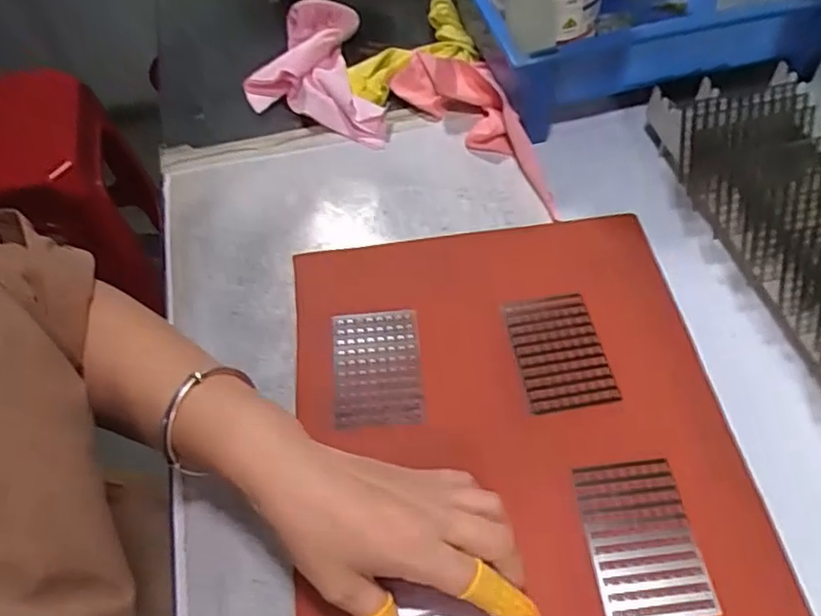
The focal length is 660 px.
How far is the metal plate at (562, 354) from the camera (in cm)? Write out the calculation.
Opposite edges: (544, 297), (577, 408)
Real size ≈ 7.5 cm
Apparent size = √((577 − 544)² + (408 − 297)²) = 116 px
Depth = focal length × real size ÷ apparent size = 660 × 7.5 ÷ 116 = 42.7 cm
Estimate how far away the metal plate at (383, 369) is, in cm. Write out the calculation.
Opposite edges: (377, 312), (377, 425)
Real size ≈ 7.5 cm
Apparent size = 425 − 312 = 113 px
Depth = focal length × real size ÷ apparent size = 660 × 7.5 ÷ 113 = 43.8 cm
